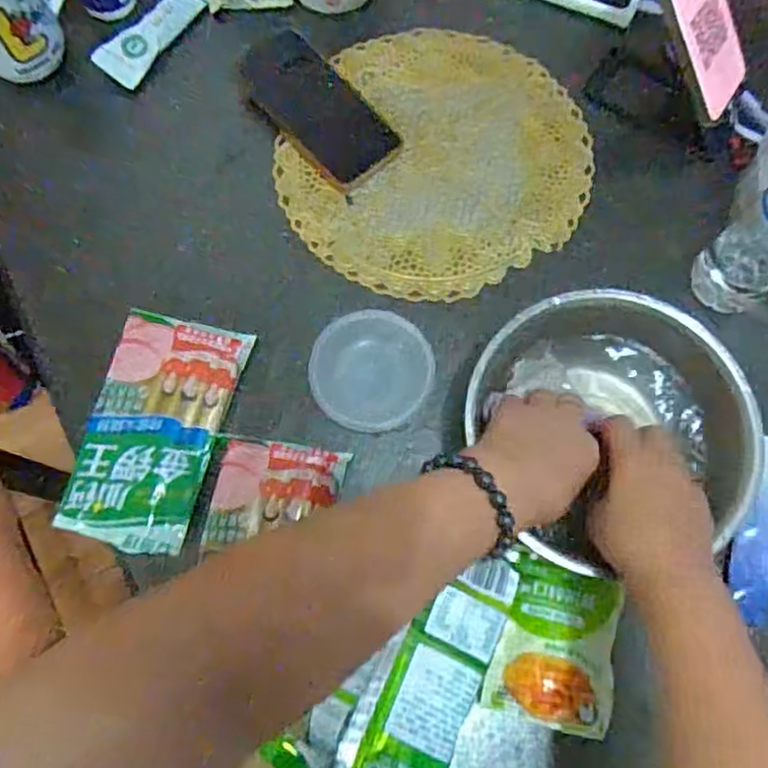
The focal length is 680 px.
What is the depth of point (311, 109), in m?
0.642
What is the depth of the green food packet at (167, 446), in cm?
53.3
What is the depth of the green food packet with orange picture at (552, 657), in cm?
50.6
